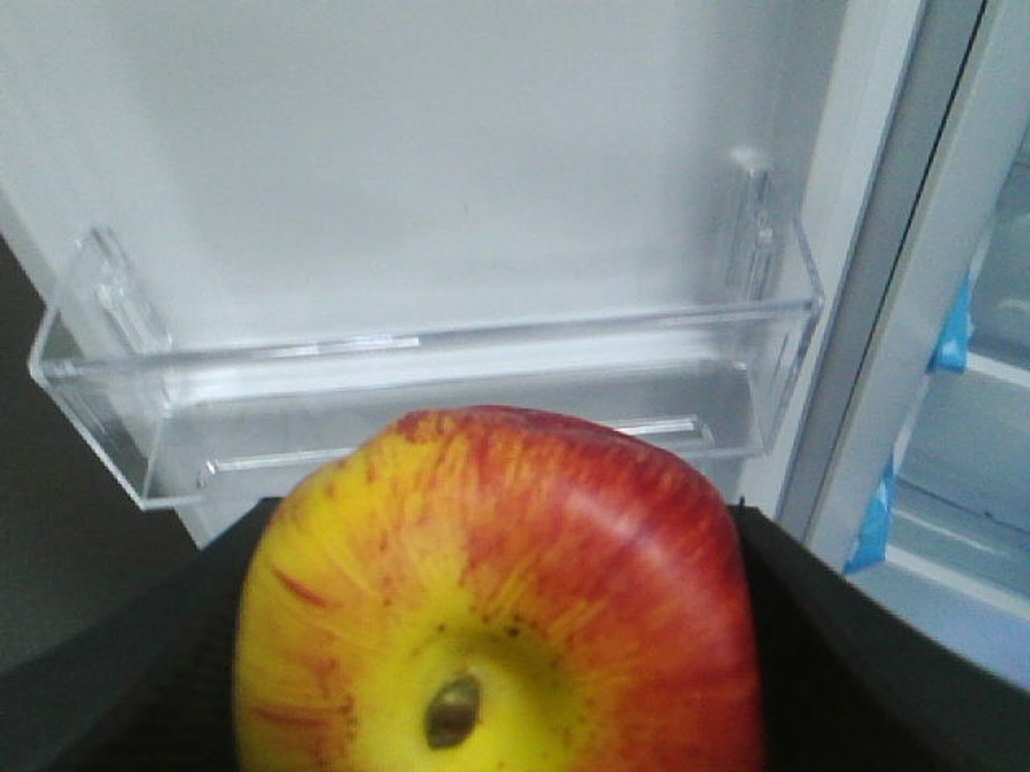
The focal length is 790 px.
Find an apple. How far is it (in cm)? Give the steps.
Position in the image: (498, 595)
Edges: (243, 589), (745, 589)
Apparent size = 745 - 243 = 502 px
Real size ≈ 5.9 cm
Depth = focal length · real size / apparent size = 790 · 5.9 / 502 = 9.3 cm
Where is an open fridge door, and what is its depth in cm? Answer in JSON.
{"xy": [482, 163], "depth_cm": 29.2}
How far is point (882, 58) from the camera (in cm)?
25.4
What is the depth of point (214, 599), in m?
0.091
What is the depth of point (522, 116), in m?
0.280
